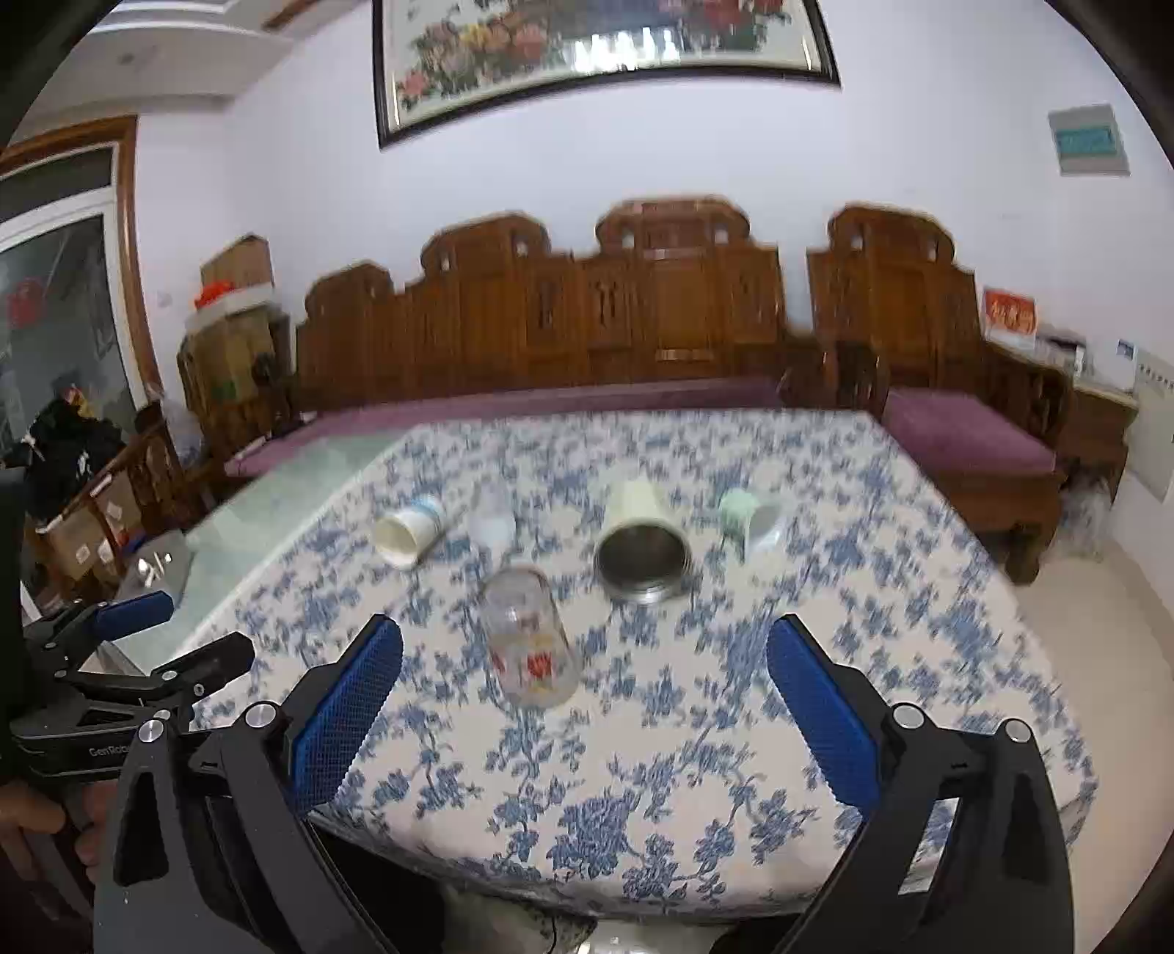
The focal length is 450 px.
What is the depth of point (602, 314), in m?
1.460
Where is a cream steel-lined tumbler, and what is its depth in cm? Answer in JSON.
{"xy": [640, 547], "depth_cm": 43.4}
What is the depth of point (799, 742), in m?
0.265
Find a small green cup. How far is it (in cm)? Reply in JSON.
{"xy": [749, 518], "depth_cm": 44.7}
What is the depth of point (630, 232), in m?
1.352
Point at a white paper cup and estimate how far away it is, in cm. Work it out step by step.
Location: (408, 534)
Opposite edges: (394, 509), (429, 550)
Size in the image = sqrt((429 - 394)**2 + (550 - 509)**2) = 54 px
Physical size ~ 6.5 cm
Depth = focal length * physical size / size in the image = 450 * 6.5 / 54 = 54.2 cm
